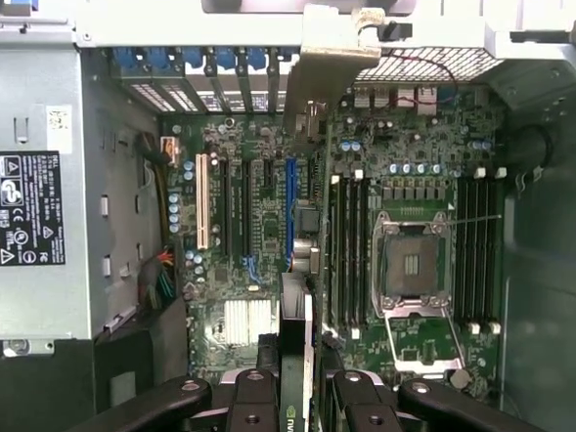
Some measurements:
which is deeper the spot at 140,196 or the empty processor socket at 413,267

It's the empty processor socket at 413,267.

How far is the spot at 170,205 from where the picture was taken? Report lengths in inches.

13.9 in or so.

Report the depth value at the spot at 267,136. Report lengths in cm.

The depth is 35.9 cm.

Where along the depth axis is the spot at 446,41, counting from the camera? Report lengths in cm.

Maybe 21.4 cm.

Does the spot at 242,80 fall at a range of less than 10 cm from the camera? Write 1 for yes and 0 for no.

0

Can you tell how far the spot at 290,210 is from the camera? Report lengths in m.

The depth is 0.359 m.

